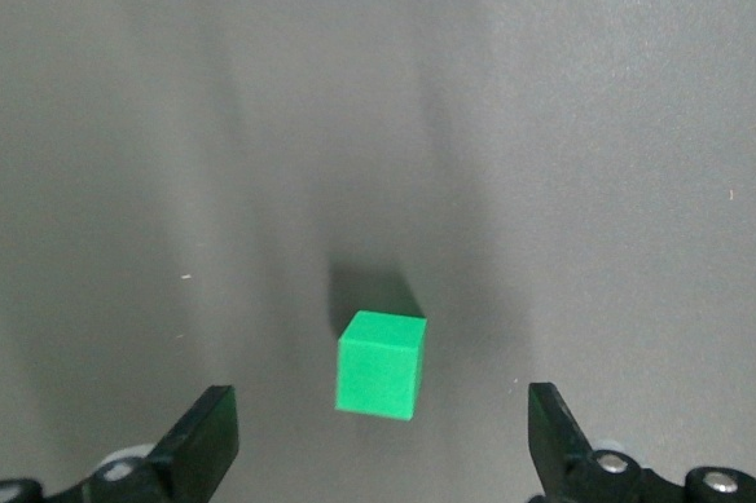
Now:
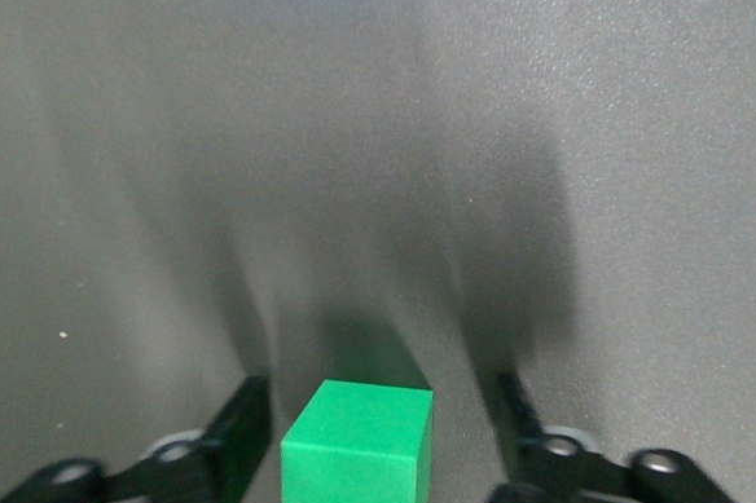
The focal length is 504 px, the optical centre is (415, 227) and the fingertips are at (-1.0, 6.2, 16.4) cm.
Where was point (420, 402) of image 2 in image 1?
[418, 324]
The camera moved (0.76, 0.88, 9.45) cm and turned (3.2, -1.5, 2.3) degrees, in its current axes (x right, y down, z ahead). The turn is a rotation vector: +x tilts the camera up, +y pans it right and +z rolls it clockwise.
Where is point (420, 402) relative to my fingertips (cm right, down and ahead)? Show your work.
Match in image 1: (418, 324)
Lens distortion: small
With the camera's turn undone = (418, 324) rotated by (-3.2, 1.5, -2.3) degrees = (436, 353)
Disparity in y = 353 - 402 = -49 px
Pixels from centre = 353 - 227 = 126 px
Depth = (focal length * move down - pixels from centre * move ahead) / disparity = (504 * 0.88 - 126 * 9.45) / (-49) = (443.52 - 1190.7) / (-49) = -747.18 / (-49) = 15.2 cm
Right of the camera = (x - centre x) * depth / focal length = (420 - 415) * 15.2 / 504 = 0.2 cm
Down from the camera = (y - centre y) * depth / focal length = (402 - 227) * 15.2 / 504 = 5.3 cm
Offset = (right, down, depth) - fingertips = (0.2, 5.3, 15.2) - (-1.0, 6.2, 16.4) = (1.2, -0.9, -1.2) cm
Between the fingers? yes
